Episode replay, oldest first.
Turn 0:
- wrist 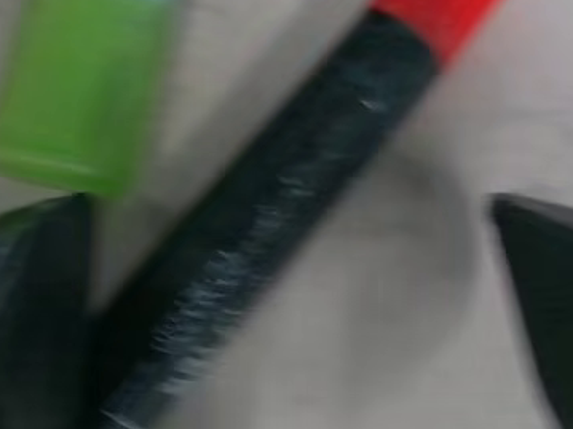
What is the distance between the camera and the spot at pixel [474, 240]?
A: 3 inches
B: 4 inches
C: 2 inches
B: 4 inches
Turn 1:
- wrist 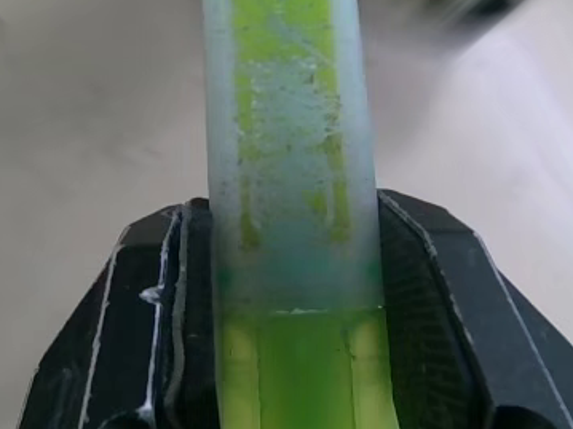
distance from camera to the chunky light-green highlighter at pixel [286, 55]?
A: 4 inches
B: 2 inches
A: 4 inches
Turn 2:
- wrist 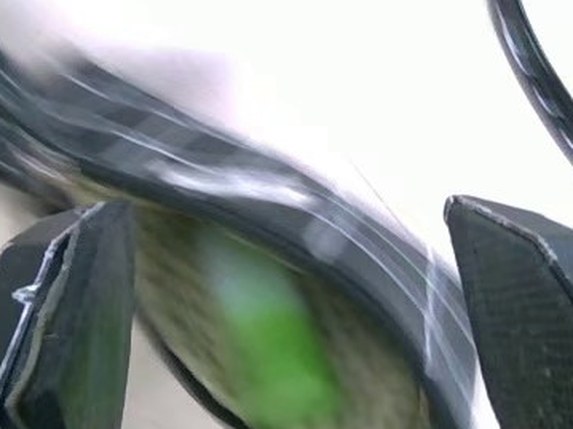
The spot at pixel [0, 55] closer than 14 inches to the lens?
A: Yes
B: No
A: Yes
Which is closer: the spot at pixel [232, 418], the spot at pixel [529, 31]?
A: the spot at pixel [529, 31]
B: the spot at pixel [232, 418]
B: the spot at pixel [232, 418]
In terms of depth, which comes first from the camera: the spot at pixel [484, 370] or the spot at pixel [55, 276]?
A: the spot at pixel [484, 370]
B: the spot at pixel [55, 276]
B: the spot at pixel [55, 276]
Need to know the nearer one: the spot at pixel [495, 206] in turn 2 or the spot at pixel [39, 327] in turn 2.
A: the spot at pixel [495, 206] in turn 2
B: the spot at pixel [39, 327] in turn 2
B: the spot at pixel [39, 327] in turn 2
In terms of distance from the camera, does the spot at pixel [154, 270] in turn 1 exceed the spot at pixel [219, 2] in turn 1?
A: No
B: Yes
A: No
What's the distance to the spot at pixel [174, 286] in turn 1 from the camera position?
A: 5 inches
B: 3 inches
B: 3 inches
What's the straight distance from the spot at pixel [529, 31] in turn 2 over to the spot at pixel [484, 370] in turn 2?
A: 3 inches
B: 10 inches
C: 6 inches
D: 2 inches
B: 10 inches
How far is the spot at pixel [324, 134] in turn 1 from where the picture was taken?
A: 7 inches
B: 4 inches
B: 4 inches
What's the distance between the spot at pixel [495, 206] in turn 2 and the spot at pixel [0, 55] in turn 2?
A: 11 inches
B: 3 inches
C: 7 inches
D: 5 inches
D: 5 inches
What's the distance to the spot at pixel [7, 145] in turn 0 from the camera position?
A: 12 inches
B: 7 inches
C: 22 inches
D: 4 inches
D: 4 inches
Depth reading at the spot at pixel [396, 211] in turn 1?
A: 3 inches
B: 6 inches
A: 3 inches
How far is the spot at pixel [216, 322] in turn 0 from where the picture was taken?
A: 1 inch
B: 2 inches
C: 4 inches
C: 4 inches
